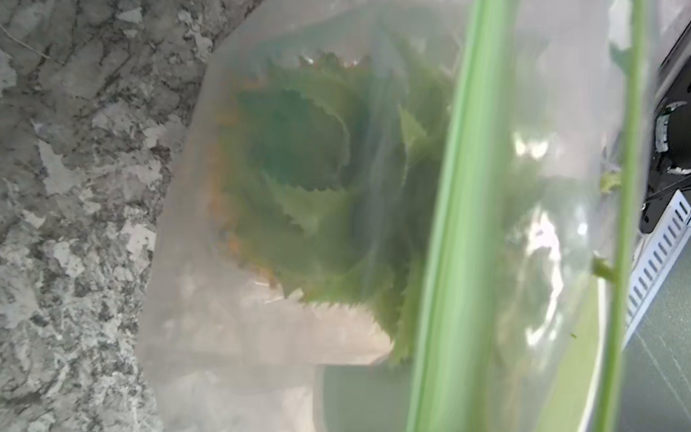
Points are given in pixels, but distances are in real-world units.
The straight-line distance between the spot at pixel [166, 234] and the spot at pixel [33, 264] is 0.058 meters.
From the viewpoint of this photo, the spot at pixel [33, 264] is 0.277 meters away.
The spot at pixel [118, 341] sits 0.286 meters from the camera.
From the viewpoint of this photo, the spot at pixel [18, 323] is 0.276 meters away.
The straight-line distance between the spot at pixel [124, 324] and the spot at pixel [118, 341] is 0.009 meters.
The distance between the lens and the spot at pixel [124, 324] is 0.287 meters.
